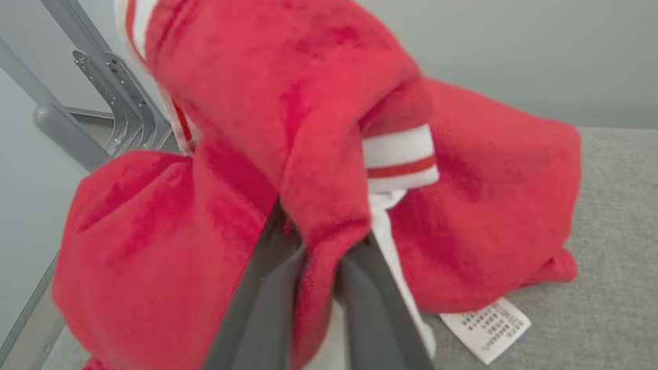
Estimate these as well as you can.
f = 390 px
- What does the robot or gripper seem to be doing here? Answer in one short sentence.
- It seems to be picking up or handling a piece of clothing or fabric.
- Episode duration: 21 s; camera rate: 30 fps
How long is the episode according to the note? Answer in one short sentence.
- The episode lasts 21 seconds.
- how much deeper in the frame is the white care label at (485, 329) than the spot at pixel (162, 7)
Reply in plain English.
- It's 8.2 centimetres deeper.
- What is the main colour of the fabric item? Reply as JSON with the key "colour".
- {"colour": "red"}
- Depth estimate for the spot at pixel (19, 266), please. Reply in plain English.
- Around 52.0 centimetres.
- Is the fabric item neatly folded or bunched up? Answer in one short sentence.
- The fabric item is bunched up.
